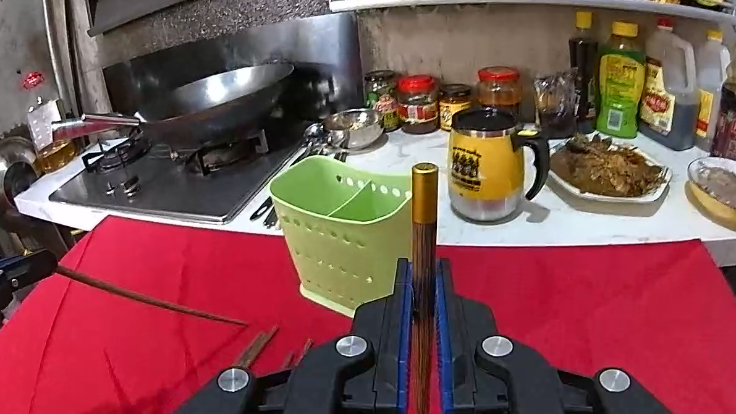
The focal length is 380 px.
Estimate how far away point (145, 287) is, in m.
0.394
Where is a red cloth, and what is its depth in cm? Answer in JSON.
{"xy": [699, 359], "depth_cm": 25.8}
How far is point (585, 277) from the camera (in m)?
0.385
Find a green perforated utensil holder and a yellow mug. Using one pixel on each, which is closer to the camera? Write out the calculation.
Green perforated utensil holder: at (332, 194), depth ≈ 40.2 cm
Yellow mug: at (486, 144), depth ≈ 44.4 cm
Comparison: 40.2 < 44.4
Closer to the camera: green perforated utensil holder
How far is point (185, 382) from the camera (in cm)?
27.9
